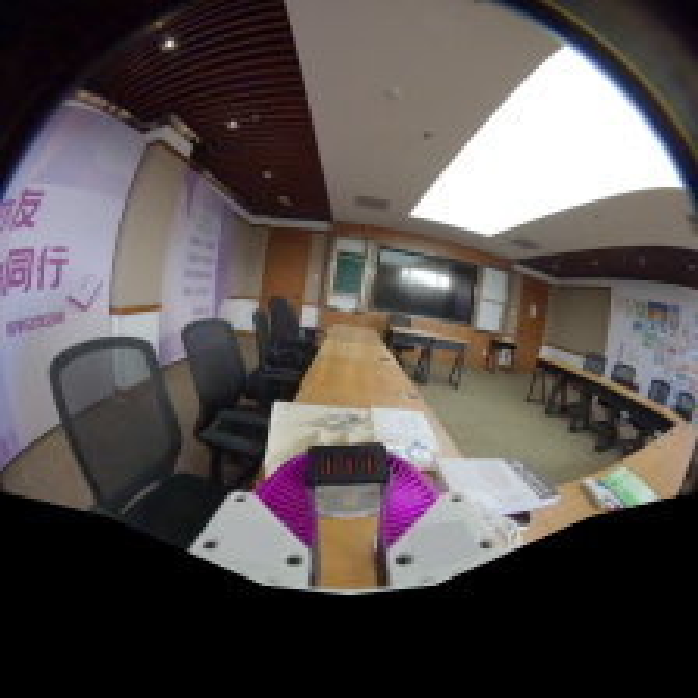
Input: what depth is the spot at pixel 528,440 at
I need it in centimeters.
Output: 226.6 cm
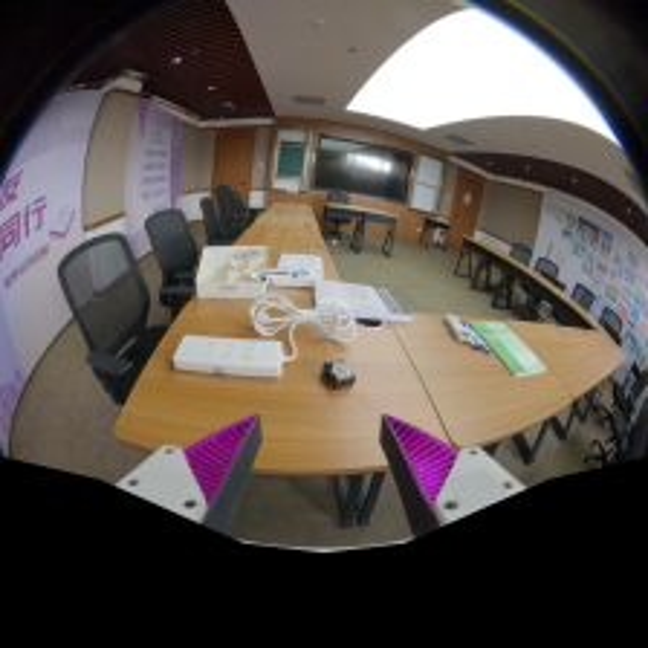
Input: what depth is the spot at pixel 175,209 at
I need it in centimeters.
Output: 131.5 cm
